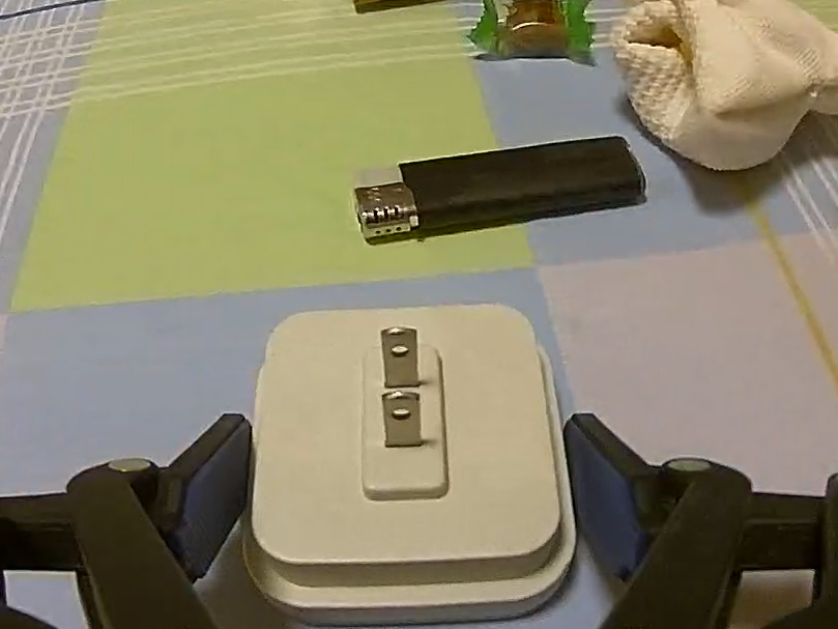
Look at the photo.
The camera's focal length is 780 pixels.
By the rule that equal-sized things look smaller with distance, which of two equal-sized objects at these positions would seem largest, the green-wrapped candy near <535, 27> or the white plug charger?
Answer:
The white plug charger
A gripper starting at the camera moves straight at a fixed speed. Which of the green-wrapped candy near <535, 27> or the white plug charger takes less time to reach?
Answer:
The white plug charger
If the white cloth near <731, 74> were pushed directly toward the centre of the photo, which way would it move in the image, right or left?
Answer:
Left
